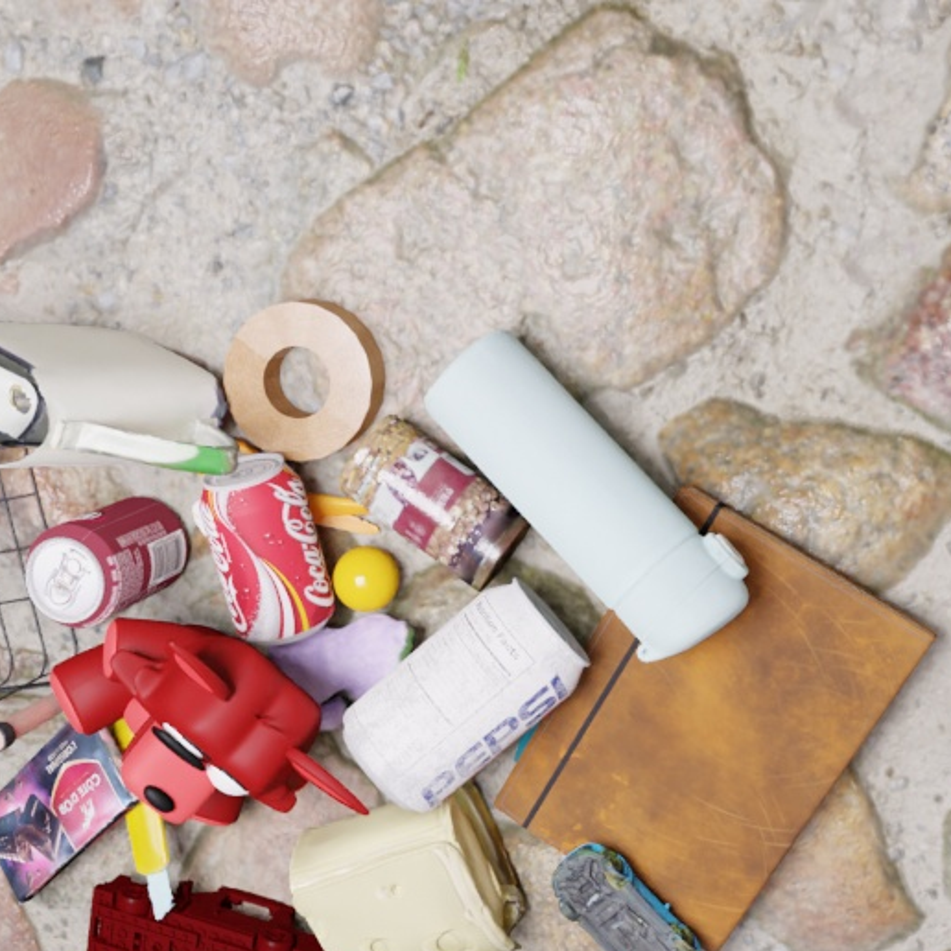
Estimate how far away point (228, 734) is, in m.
0.948
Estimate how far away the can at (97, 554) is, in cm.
104.1
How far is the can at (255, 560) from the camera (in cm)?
102.0
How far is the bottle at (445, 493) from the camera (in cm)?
99.3
